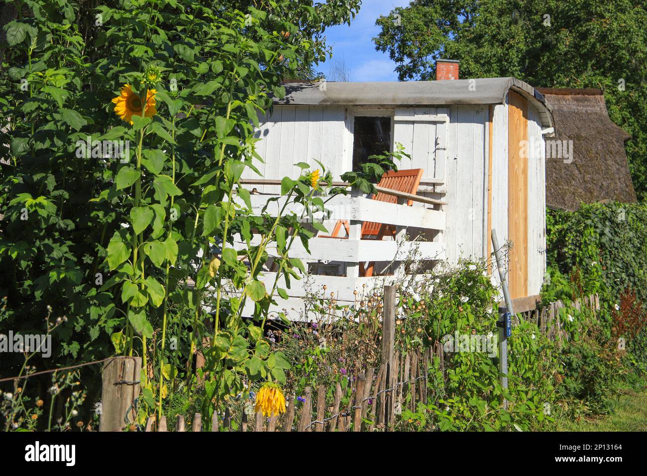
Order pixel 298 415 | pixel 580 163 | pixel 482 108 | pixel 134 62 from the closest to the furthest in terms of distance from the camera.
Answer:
1. pixel 134 62
2. pixel 298 415
3. pixel 482 108
4. pixel 580 163

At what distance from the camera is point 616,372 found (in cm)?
666

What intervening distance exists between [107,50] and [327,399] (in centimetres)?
392

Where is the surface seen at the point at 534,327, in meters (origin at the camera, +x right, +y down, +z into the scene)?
(1.97, 0.83, 5.68)

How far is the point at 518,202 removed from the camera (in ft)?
29.6

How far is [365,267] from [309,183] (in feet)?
15.6

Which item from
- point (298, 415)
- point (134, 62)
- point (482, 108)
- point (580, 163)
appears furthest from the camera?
point (580, 163)

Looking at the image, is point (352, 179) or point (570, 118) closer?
point (352, 179)

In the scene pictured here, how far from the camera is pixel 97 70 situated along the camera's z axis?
3.01 metres

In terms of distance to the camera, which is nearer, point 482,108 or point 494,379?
point 494,379

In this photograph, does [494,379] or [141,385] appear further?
[494,379]

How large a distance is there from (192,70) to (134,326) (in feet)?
5.19

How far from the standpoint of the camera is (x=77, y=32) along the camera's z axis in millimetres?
3570

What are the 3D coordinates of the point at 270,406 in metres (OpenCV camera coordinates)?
(-0.22, 0.72, 2.59)

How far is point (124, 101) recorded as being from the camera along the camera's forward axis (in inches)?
100

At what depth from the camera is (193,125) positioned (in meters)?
2.72

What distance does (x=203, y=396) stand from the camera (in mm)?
2834

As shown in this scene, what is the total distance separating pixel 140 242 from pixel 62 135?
0.80 metres

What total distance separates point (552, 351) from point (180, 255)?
14.5 feet

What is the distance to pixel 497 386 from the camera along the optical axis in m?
4.40

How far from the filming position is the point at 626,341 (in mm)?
8195

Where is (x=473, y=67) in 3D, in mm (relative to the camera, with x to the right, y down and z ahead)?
(5532, -6286, 22500)
